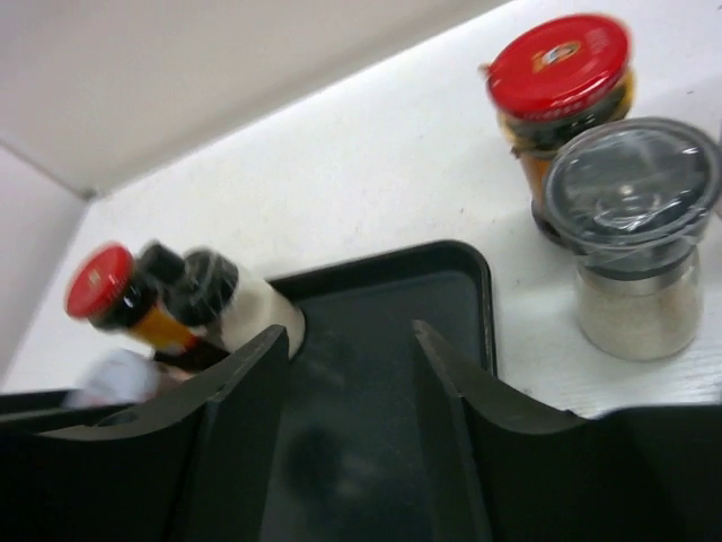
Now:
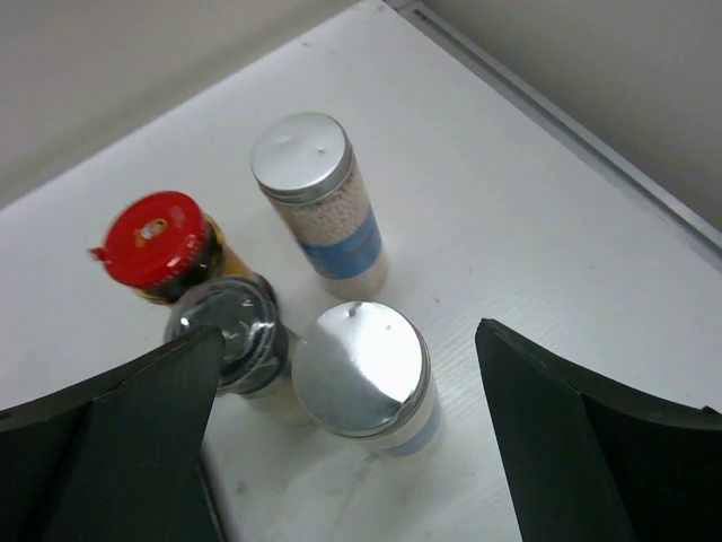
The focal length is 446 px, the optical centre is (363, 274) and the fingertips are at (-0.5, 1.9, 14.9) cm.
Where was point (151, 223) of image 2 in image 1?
[560, 46]
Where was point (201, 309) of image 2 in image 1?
[606, 153]
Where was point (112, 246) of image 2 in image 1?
[502, 68]
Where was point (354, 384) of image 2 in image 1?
out of view
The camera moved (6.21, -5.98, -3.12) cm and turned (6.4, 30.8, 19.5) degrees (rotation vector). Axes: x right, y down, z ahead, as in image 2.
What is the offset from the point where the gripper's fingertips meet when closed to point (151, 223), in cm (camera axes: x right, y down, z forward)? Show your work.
Same point in image 1: (560, 46)
Lens distortion: small
Without the rotation = (560, 46) rotated by (-6.4, -30.8, -19.5) degrees = (239, 105)
Disparity in y = 105 − 223 = -118 px
Pixels from centre = 105 − 274 = -169 px
Depth = (focal length × move down − pixels from centre × move ahead) / disparity = (446 × (-5.98) − (-169) × (-3.12)) / (-118) = (-2667.08 − 527.28) / (-118) = -3194.36 / (-118) = 27.1 cm
Right of the camera ≈ -13.0 cm
Down from the camera ≈ -3.2 cm
From the fingertips = (right, down, depth) − fingertips = (-13.0, -3.2, 27.1) − (-0.5, 1.9, 14.9) = (-12.5, -5.1, 12.2) cm
Would the fingertips close on that exact spot? no
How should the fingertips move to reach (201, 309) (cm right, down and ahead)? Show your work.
Same point in image 1: (606, 153)
Lens distortion: small
Without the rotation = (606, 153) rotated by (-6.4, -30.8, -19.5) degrees = (309, 188)
Disparity in y = 188 − 309 = -121 px
Pixels from centre = 188 − 274 = -86 px
Depth = (focal length × move down − pixels from centre × move ahead) / disparity = (446 × (-5.98) − (-86) × (-3.12)) / (-121) = (-2667.08 − 268.32) / (-121) = -2935.4 / (-121) = 24.3 cm
Right of the camera = (x − centre x) × depth / focal length = (201 − 363) × 24.3 / 446 = -8.8 cm
Down from the camera = (y − centre y) × depth / focal length = (309 − 274) × 24.3 / 446 = 1.9 cm
From the fingertips = (right, down, depth) − fingertips = (-8.8, 1.9, 24.3) − (-0.5, 1.9, 14.9) = (-8.3, 0.0, 9.4) cm
Would the fingertips close on that exact spot? no
